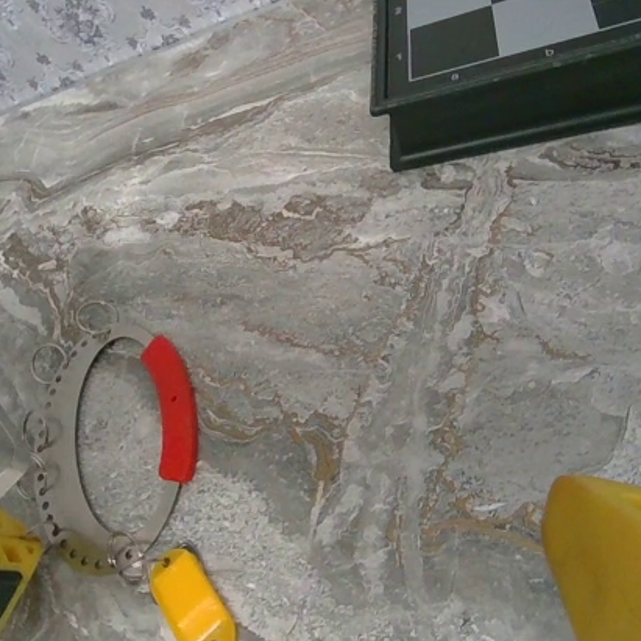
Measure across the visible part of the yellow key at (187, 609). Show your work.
Real span ≈ 2.4 cm
Edges: (165, 622), (218, 593)
Span in the image = √((218 - 165)² + (622 - 593)²) = 60 px
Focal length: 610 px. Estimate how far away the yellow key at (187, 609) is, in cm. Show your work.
Depth = focal length · real span / span in the image = 610 · 2.4 / 60 = 24.4 cm
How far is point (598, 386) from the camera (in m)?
0.22
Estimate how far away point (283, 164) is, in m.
0.36
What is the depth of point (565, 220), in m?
0.26
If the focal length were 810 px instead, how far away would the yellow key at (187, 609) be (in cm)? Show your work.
Depth = focal length · real span / span in the image = 810 · 2.4 / 60 = 32.4 cm
